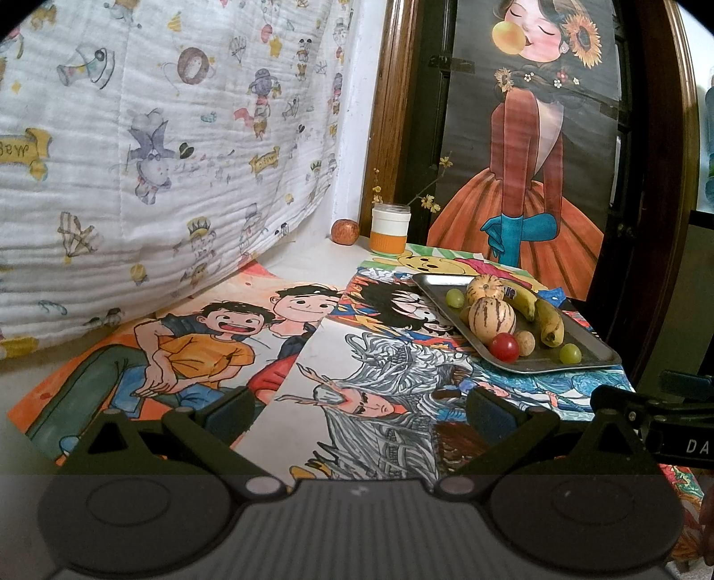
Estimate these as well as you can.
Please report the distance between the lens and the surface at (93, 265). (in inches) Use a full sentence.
The distance between the lens and the surface at (93, 265) is 6.6 in.

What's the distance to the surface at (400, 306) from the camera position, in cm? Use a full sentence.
The surface at (400, 306) appears at a camera distance of 41.5 cm.

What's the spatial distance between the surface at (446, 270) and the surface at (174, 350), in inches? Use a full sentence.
The straight-line distance between the surface at (446, 270) and the surface at (174, 350) is 21.2 in.

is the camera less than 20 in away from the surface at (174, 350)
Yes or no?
Yes

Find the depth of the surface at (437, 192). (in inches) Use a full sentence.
The surface at (437, 192) is at a depth of 36.8 in.

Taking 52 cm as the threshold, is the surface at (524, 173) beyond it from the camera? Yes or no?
Yes

